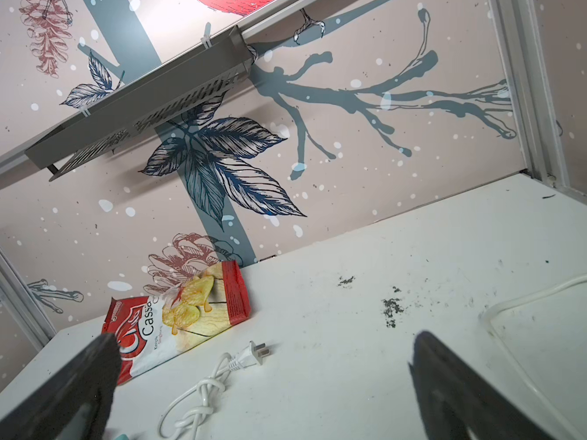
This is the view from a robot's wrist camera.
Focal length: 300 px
In the camera picture, the jaws need to travel toward the plug located at column 250, row 355 by going down.
Along where the gripper points, the separation between its tips and the plug located at column 250, row 355 is nineteen centimetres.
